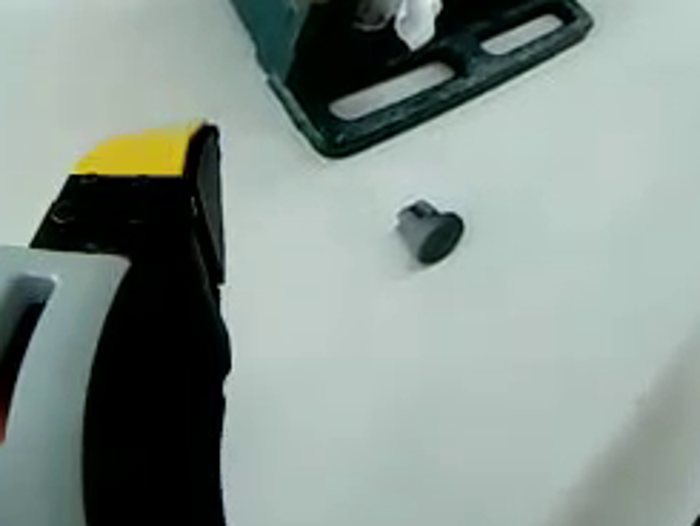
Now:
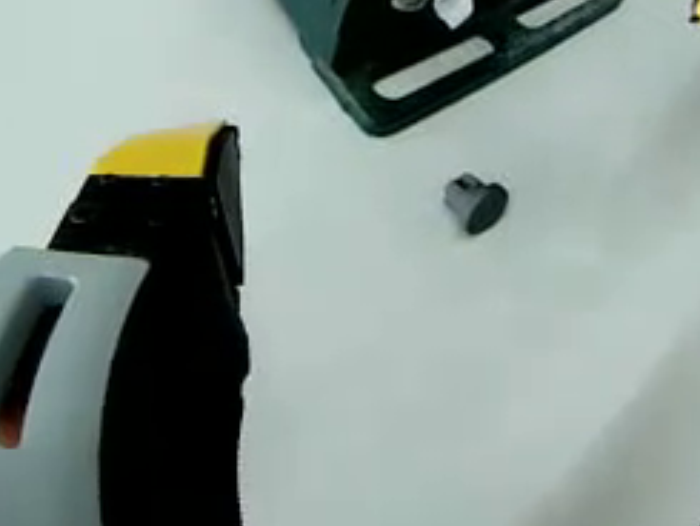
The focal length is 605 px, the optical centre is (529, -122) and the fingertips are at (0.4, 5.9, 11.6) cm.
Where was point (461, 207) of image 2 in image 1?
[414, 235]
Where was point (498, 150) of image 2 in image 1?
[456, 178]
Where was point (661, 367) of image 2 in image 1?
[641, 400]
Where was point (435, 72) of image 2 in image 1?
[393, 95]
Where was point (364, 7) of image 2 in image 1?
[321, 23]
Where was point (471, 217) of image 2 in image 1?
[425, 246]
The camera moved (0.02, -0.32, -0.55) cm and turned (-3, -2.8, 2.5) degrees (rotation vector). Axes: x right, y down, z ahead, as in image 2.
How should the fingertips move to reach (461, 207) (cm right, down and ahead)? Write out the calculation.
Match in image 1: (414, 235)
Lens distortion: too large to triangulate
Depth by eye ≈ 16.0 cm
Right of the camera ≈ -2.0 cm
Down from the camera ≈ 9.8 cm
From the fingertips = (right, down, depth) - fingertips = (-2.0, 9.8, 16.0) - (0.4, 5.9, 11.6) = (-2.4, 3.9, 4.4) cm
Would closing now pinch that exact spot? no
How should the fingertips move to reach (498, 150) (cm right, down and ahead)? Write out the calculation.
Match in image 1: (456, 178)
Lens distortion: too large to triangulate
Depth by eye ≈ 19.3 cm
Right of the camera ≈ -1.1 cm
Down from the camera ≈ 9.4 cm
From the fingertips = (right, down, depth) - fingertips = (-1.1, 9.4, 19.3) - (0.4, 5.9, 11.6) = (-1.5, 3.5, 7.7) cm
Would closing now pinch that exact spot? no
